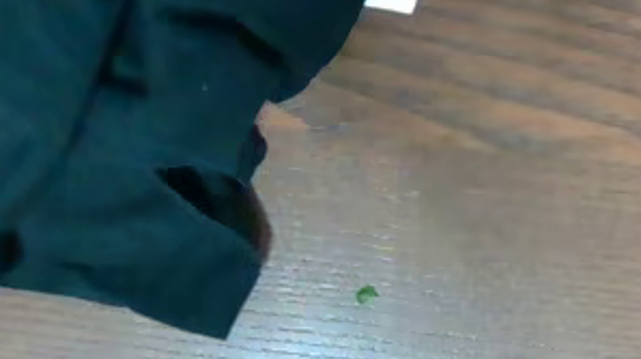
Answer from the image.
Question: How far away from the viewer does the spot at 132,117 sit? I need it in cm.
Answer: ~24.9 cm

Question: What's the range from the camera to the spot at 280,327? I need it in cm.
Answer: ~28.3 cm

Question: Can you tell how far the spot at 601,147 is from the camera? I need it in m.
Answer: ~0.273 m

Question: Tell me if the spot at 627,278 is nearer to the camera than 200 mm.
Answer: no

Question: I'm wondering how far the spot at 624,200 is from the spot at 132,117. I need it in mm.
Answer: ~190 mm

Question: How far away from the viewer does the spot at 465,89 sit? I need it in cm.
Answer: ~27.9 cm

